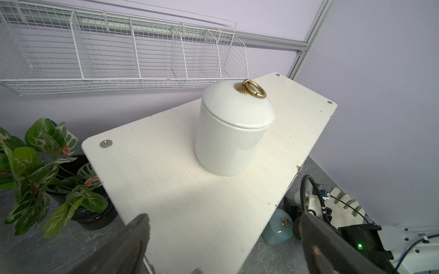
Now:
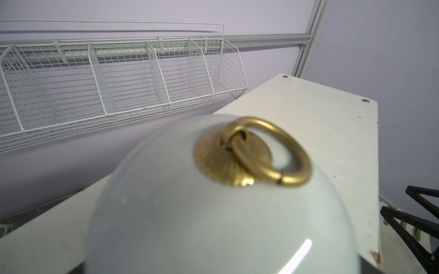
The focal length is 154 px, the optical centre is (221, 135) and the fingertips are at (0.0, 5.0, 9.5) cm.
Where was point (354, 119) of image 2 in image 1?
[316, 111]
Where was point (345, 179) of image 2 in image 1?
[297, 139]
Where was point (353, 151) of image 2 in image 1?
[307, 127]
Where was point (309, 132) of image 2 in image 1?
[283, 113]
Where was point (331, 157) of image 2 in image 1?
[293, 128]
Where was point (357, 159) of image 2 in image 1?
[307, 132]
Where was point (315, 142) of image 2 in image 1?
[285, 119]
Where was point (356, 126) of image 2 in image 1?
[316, 116]
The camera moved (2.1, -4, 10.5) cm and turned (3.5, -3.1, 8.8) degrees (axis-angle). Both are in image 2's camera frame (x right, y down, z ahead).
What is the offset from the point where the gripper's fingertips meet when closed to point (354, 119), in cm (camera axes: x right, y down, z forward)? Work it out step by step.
Match in image 1: (316, 111)
Lens distortion: small
Corrected for the turn = (316, 111) rotated by (-3.5, 3.1, -8.8) degrees = (323, 105)
Disparity in x = 323 - 354 = -31 px
Pixels from centre = 323 - 221 = 102 px
Depth = (focal length × move right - pixels from centre × move ahead) / disparity = (154 × 2.1 - 102 × 10.5) / (-31) = (323.4 - 1071) / (-31) = -747.6 / (-31) = 24.1 cm
Right of the camera = (x - centre x) × depth / focal length = (354 - 221) × 24.1 / 154 = 20.8 cm
Down from the camera = (y - centre y) × depth / focal length = (119 - 135) × 24.1 / 154 = -2.5 cm
Offset = (right, down, depth) - fingertips = (20.8, -2.5, 24.1) - (0.0, 5.0, 9.5) = (20.8, -7.5, 14.6) cm
Between the fingers? no
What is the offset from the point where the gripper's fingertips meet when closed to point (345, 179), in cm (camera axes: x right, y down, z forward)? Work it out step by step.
Match in image 1: (297, 139)
Lens distortion: small, but non-square pixels can throw off triangulation
Estimated depth ≈ 15.2 cm
Right of the camera ≈ 12.3 cm
Down from the camera ≈ 4.1 cm
Offset = (right, down, depth) - fingertips = (12.3, 4.1, 15.2) - (0.0, 5.0, 9.5) = (12.3, -0.9, 5.7) cm
Between the fingers? no
